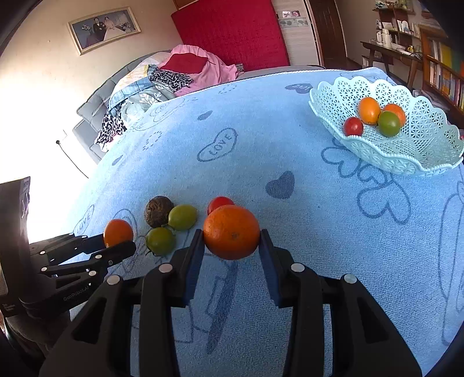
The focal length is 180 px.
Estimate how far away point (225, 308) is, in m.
0.123
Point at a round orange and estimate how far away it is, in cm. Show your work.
Position in the image: (231, 228)
Edges: (203, 232), (259, 232)
Size in the image = 259 - 203 = 56 px
Real size ~ 3.7 cm
Distance = focal length * real size / size in the image = 180 * 3.7 / 56 = 11.9 cm
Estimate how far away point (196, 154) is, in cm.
27.1
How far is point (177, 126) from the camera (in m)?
0.358
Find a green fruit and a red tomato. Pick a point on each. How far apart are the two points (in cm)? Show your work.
Green fruit: at (182, 216), depth ~ 17.4 cm
Red tomato: at (219, 200), depth ~ 17.0 cm
Difference in the image plane ~ 4.1 cm
Depth difference = 17.4 - 17.0 = 0.4 cm
Distance = sqrt(difference in the image plane**2 + depth difference**2) = sqrt(4.1**2 + 0.4**2) = 4.1 cm
